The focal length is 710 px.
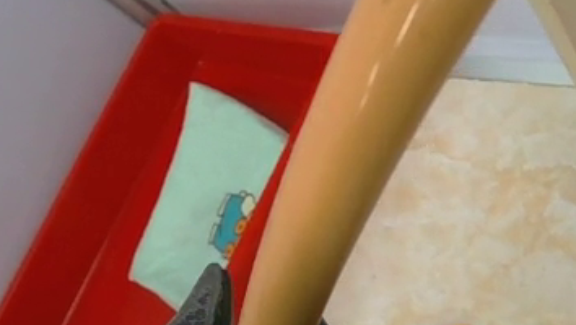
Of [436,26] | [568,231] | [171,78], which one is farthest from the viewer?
[171,78]

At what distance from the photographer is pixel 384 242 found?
1.934 ft

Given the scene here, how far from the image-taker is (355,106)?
0.201ft

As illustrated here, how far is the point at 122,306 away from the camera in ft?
2.42

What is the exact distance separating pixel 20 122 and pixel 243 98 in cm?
23.8

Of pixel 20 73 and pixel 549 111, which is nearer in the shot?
pixel 549 111

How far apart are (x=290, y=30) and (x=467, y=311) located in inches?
11.62

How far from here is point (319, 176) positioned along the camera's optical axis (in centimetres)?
6.6

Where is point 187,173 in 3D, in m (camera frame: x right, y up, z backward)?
(-0.102, -0.011, -0.717)

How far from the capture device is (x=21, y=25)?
0.73 meters

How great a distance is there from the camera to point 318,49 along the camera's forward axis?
0.62 meters

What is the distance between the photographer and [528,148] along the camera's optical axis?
0.55 meters

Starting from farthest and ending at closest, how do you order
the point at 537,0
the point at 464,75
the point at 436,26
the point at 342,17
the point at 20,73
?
the point at 20,73, the point at 342,17, the point at 464,75, the point at 537,0, the point at 436,26

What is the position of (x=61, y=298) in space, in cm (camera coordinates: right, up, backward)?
(-25.4, -15.2, -77.7)

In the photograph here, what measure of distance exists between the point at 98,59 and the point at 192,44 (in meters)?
0.11

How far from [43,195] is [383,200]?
389mm

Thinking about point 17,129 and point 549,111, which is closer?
point 549,111

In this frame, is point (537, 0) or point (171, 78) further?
point (171, 78)

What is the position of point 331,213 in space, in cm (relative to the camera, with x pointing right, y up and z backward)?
(0.4, -0.5, -6.8)

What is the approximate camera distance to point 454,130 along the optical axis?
597mm

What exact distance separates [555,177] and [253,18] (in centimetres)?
38.2

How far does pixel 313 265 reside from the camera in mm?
72

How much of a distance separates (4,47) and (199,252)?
29.2cm
